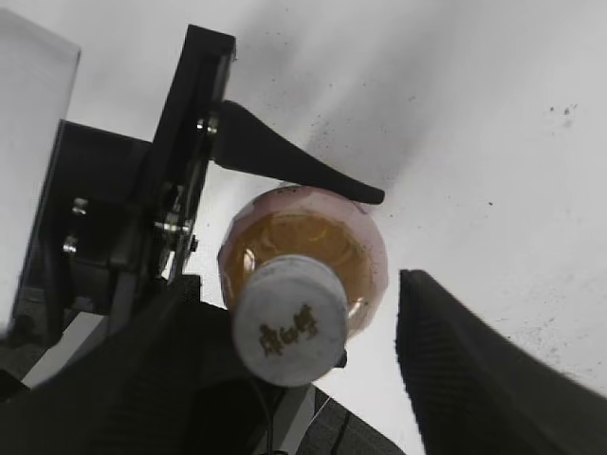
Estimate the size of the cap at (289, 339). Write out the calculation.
Actual size ≈ 3.2 cm
Edges: (289, 255), (289, 386)
Size in pixels = 386 − 255 = 131 px
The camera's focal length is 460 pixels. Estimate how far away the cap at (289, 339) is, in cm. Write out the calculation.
Depth = focal length × actual size ÷ size in pixels = 460 × 3.2 ÷ 131 = 11.2 cm
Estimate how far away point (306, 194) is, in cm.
16.5
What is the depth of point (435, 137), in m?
0.32
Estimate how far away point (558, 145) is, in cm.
31.1
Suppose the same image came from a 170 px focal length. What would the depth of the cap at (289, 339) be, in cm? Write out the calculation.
Depth = focal length × actual size ÷ size in pixels = 170 × 3.2 ÷ 131 = 4.2 cm
